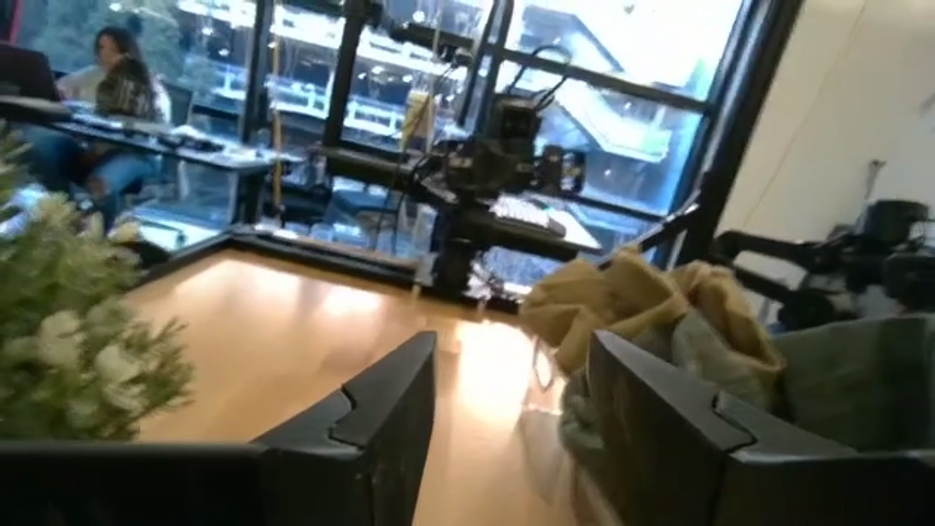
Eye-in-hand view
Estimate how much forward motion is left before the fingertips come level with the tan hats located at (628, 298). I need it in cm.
26.4
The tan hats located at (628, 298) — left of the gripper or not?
nope
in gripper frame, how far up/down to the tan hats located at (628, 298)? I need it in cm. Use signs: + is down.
10.3
